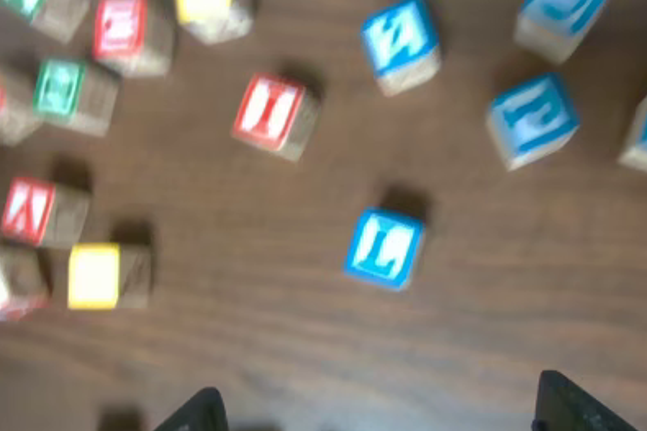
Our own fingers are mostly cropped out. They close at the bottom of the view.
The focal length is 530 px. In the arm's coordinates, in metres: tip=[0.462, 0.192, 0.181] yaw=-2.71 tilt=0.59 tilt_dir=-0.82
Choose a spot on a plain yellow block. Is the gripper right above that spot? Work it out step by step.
Plain yellow block: pixel (95, 258)
Where the gripper would land: (442, 348)
Offset right in the picture: about -0.182 m
Offset up in the picture: about 0.045 m
Picture right, in the arm's axes = (cos(yaw), sin(yaw)) = (cos(-2.71), sin(-2.71)) = (-0.908, -0.418)
Picture up, in the arm's axes = (-sin(yaw), cos(yaw)) = (0.418, -0.908)
Move = offset right * picture right + offset up * picture up = -0.182 * (-0.908, -0.418) + 0.045 * (0.418, -0.908) = (0.184, 0.035) m
Target = tip + move = (0.462, 0.192) + (0.184, 0.035) = (0.646, 0.227) m
Length of the move = sqrt(0.184^2 + 0.035^2) = 0.187 m
Lined up (within 0.02 m)? 0.187 >= 0.02, so no
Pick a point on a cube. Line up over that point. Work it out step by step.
Cube: pixel (561, 12)
Where the gripper would land: (442, 348)
Offset right in the picture: about 0.058 m
Offset up in the picture: about 0.156 m
Picture right, in the arm's axes = (cos(yaw), sin(yaw)) = (cos(-2.71), sin(-2.71)) = (-0.908, -0.418)
Picture up, in the arm's axes = (-sin(yaw), cos(yaw)) = (0.418, -0.908)
Move = offset right * picture right + offset up * picture up = 0.058 * (-0.908, -0.418) + 0.156 * (0.418, -0.908) = (0.013, -0.166) m
Target = tip + move = (0.462, 0.192) + (0.013, -0.166) = (0.475, 0.026) m
Length of the move = sqrt(0.013^2 + (-0.166)^2) = 0.167 m
Lined up before moving (within 0.02 m)? 0.167 >= 0.02, so no
